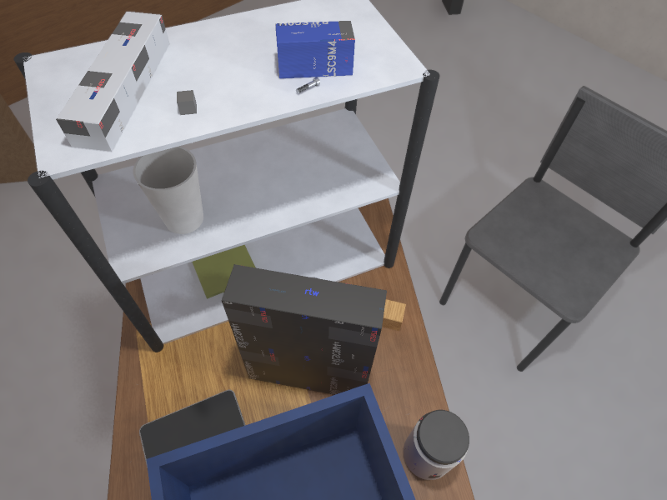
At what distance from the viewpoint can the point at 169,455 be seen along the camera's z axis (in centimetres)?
61.2

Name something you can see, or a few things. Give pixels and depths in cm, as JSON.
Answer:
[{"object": "box", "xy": [315, 49], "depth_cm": 56.8}, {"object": "phone", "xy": [192, 424], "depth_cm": 78.9}, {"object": "block", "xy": [186, 102], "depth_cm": 54.4}]

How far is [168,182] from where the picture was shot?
719 mm

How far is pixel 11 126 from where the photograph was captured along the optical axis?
6.687 ft

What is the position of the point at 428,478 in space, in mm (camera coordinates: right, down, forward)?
(146, 350, 747)

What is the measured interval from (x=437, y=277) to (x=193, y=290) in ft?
4.378

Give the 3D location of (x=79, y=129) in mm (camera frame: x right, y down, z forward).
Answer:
(-260, -123, 500)

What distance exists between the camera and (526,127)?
258.5 centimetres

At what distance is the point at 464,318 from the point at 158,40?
1636mm

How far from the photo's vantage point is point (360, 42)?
64.2 cm

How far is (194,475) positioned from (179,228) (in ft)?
1.169

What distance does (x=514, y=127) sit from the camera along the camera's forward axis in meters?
2.586

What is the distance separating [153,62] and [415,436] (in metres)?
0.603

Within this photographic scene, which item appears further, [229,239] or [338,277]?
[338,277]

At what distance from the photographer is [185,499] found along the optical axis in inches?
27.47

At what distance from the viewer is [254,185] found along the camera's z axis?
2.586ft

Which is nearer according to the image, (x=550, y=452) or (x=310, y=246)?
(x=310, y=246)

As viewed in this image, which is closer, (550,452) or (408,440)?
(408,440)
